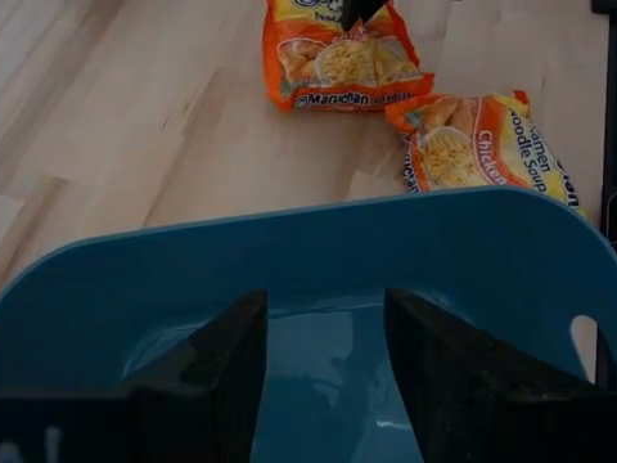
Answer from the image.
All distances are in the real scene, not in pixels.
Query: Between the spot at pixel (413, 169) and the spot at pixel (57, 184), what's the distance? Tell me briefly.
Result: ~27.8 cm
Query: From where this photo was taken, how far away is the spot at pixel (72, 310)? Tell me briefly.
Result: About 20.8 cm.
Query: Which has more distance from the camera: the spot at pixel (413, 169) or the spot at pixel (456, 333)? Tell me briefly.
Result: I'd go with the spot at pixel (413, 169).
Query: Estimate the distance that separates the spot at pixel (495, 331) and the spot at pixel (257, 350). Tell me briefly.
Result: Best guess: 22.7 cm.
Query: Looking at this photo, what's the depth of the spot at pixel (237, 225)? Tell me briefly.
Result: Depth: 18.8 cm.
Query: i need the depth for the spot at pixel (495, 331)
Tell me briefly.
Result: Estimated at 27.0 cm.
